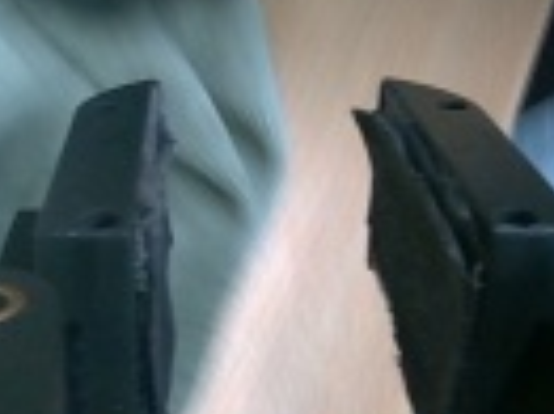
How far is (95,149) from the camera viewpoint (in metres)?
0.09

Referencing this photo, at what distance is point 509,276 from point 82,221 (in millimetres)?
36

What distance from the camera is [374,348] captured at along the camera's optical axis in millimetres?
163

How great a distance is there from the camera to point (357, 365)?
160 millimetres

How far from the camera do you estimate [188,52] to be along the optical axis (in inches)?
5.58

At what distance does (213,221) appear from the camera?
14.6 centimetres

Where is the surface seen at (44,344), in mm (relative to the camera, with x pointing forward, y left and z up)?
(67, 17, -10)

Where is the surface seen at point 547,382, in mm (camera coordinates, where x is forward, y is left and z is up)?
(82, -23, -15)

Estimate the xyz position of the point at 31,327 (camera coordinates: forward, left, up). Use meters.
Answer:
(0.069, 0.019, -0.009)

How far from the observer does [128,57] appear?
13.6 centimetres

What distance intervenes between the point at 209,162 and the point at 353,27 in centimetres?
4.6

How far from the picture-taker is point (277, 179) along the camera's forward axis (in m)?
0.16

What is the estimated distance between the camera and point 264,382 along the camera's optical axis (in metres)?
0.15

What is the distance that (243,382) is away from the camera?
146 mm
